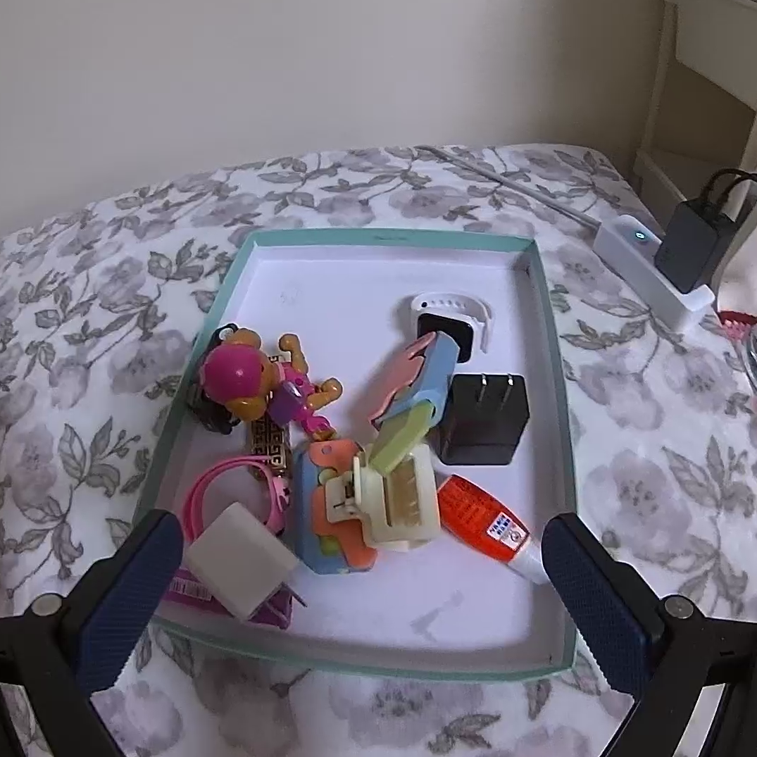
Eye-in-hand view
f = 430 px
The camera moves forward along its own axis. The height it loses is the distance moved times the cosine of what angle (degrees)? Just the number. 34
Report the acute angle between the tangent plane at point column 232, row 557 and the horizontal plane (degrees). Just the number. 12
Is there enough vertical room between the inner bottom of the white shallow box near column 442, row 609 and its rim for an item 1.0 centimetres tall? yes
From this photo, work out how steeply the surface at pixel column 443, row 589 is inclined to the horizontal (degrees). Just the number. 0
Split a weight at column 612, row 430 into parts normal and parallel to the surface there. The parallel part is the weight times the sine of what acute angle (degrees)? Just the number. 0
